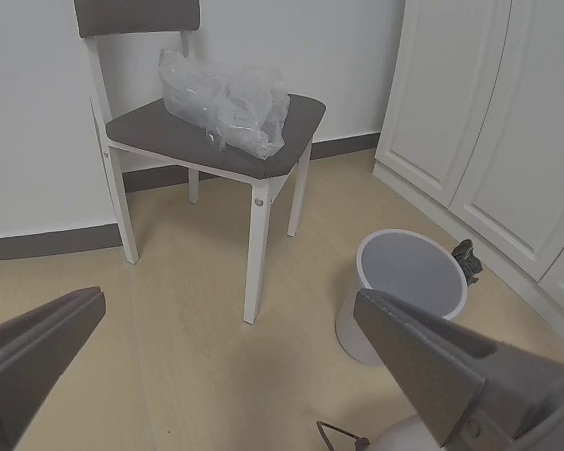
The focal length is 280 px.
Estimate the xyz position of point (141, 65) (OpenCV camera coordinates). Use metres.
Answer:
(-0.431, -0.487, 0.682)

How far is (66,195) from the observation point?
23.05 inches

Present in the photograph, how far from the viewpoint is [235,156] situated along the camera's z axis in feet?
1.266

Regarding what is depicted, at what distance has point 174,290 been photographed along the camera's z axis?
27.50 inches

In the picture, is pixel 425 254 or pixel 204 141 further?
pixel 425 254

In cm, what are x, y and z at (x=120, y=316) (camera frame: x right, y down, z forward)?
(-38.1, 24.4, 60.7)

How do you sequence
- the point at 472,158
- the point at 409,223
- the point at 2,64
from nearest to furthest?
the point at 2,64, the point at 472,158, the point at 409,223

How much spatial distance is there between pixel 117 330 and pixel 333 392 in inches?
19.76

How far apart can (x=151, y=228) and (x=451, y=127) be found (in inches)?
41.84

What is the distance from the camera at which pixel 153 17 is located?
43.1 cm

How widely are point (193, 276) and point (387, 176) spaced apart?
2.983 ft

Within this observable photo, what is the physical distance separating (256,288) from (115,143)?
0.406 m

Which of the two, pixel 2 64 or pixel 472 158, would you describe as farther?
pixel 472 158

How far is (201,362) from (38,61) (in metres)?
0.751

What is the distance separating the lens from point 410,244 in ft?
2.022

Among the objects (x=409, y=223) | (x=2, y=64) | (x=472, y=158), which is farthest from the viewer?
(x=409, y=223)

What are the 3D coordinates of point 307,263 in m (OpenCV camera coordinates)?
(0.075, 0.113, 0.835)

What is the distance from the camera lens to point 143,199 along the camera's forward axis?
0.936m

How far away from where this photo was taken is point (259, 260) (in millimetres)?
515

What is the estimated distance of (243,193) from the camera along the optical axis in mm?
1049

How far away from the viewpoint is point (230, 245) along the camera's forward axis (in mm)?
846

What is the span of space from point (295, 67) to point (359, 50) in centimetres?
33.5

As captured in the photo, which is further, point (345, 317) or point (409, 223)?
point (409, 223)
